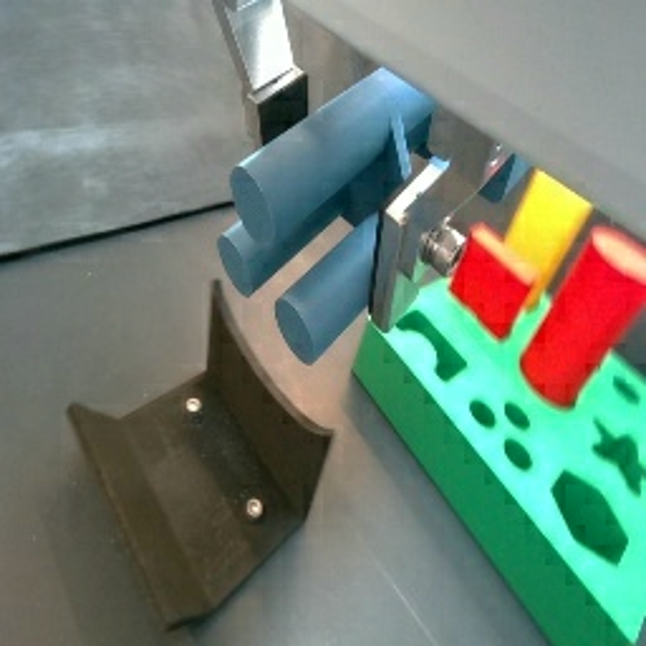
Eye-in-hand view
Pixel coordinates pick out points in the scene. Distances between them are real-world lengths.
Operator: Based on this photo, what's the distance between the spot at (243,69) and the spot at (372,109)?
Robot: 48mm
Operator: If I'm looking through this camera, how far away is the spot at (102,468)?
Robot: 219mm
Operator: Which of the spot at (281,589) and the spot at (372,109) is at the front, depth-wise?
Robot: the spot at (372,109)
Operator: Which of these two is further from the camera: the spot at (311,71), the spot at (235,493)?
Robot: the spot at (311,71)
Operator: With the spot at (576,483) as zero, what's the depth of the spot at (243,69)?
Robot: -153mm
